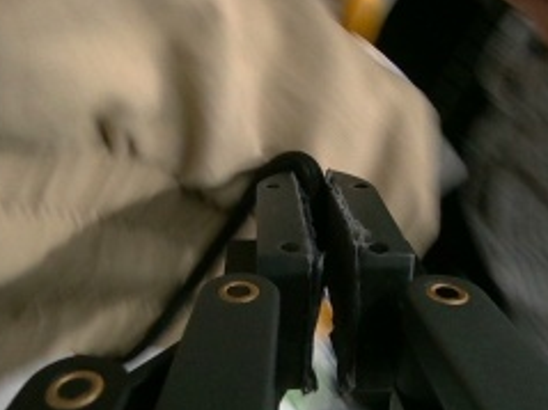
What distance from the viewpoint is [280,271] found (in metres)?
0.08

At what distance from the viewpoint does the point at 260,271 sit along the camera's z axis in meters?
0.08

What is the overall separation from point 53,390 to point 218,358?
0.02 meters

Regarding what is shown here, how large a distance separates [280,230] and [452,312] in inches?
1.28

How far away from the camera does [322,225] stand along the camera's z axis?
0.382 ft

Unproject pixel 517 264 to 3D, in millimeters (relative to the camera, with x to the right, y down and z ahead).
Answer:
(125, 30, 258)

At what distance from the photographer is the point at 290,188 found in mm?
114

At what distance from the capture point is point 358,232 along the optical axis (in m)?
0.09

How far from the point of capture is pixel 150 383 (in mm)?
61

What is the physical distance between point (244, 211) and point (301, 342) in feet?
0.17

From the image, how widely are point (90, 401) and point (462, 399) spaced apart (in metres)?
0.04

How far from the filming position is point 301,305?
8.2 centimetres

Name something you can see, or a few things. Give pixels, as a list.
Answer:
- tan fabric [69, 81]
- thin black cord [218, 253]

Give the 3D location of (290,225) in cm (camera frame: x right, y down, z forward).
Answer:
(0.3, 0.4, 9.0)

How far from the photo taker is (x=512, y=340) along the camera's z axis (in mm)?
63
